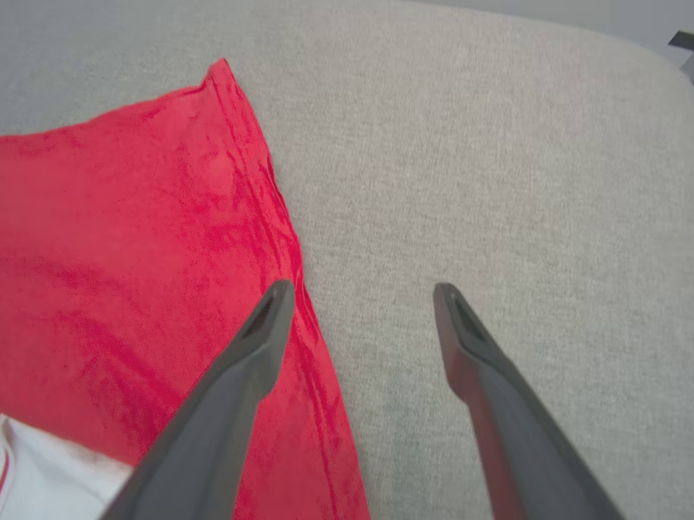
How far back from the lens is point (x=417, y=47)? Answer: Roughly 30 cm
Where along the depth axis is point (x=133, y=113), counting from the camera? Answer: Roughly 25 cm
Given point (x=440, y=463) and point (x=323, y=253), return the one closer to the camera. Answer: Point (x=440, y=463)
